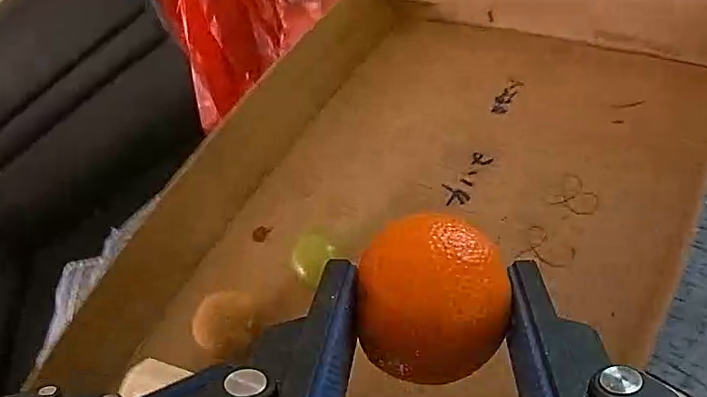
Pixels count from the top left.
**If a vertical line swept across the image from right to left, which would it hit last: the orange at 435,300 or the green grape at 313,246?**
the green grape

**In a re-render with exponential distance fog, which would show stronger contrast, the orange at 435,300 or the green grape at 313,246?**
the orange

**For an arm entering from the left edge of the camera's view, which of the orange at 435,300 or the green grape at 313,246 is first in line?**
the green grape

